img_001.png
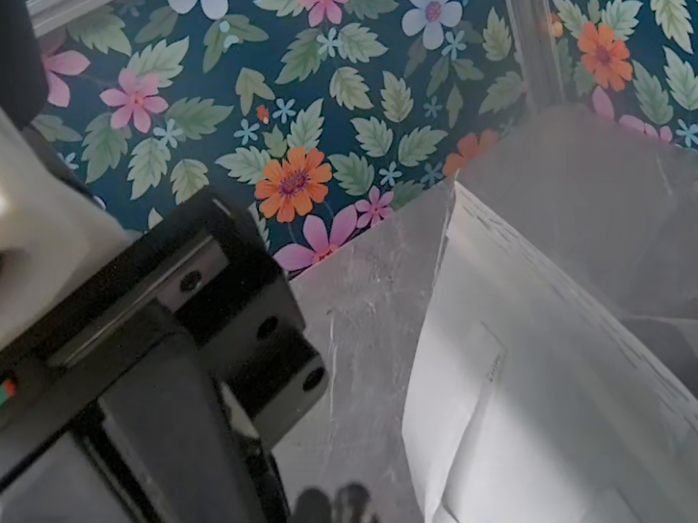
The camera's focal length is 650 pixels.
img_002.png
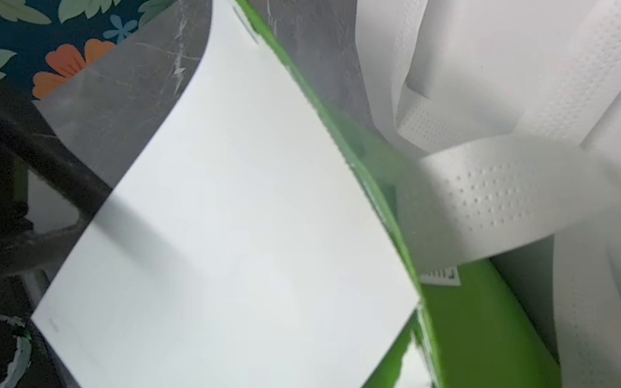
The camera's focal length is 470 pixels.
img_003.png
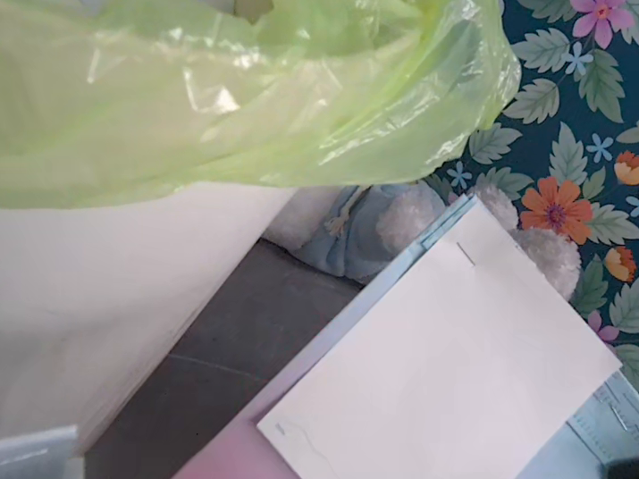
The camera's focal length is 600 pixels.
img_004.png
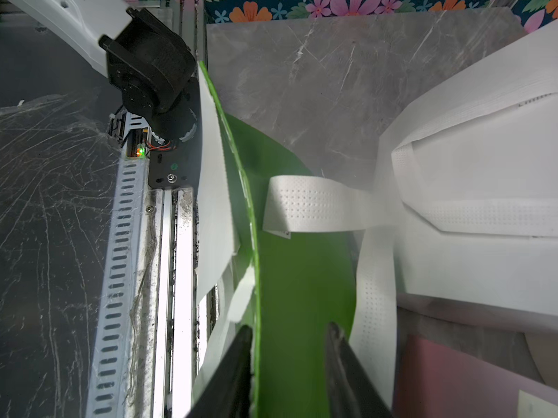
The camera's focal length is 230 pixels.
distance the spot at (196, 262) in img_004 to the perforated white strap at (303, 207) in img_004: 267mm
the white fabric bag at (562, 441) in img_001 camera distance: 328mm
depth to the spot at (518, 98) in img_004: 198mm
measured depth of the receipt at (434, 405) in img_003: 228mm
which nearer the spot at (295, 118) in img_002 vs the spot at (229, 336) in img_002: The spot at (295, 118) in img_002
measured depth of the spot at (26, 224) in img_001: 73mm
